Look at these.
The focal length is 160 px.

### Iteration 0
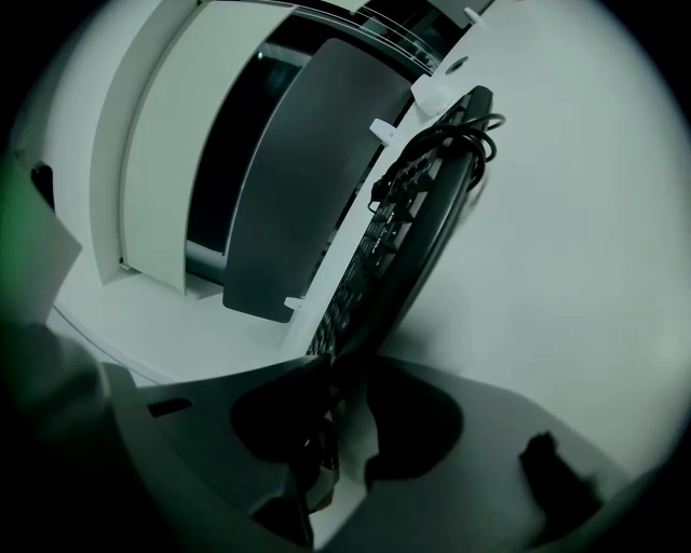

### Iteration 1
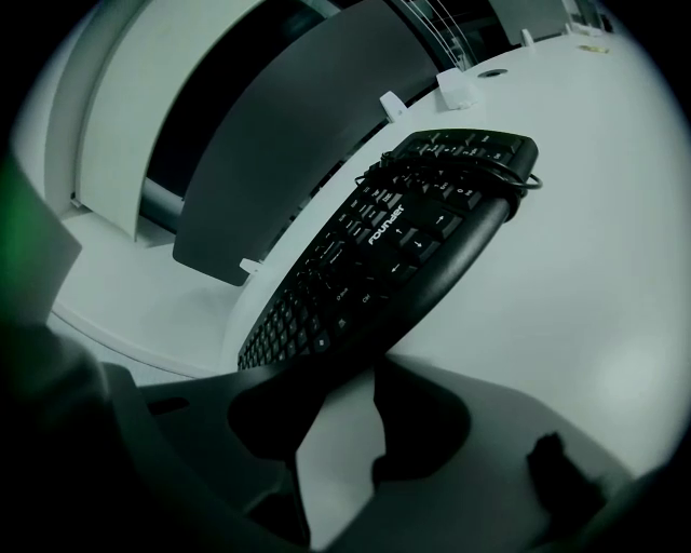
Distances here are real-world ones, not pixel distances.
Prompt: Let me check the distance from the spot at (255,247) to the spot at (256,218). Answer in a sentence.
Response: I get 8.8 cm.

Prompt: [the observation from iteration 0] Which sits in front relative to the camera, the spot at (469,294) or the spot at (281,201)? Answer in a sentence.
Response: The spot at (469,294) is in front.

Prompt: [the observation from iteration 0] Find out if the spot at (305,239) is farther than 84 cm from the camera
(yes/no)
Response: no

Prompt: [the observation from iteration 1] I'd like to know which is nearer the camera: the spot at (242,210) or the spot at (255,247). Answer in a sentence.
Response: It's the spot at (242,210).

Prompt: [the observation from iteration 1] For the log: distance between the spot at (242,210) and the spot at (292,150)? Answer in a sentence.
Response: I'd say 17.5 cm.

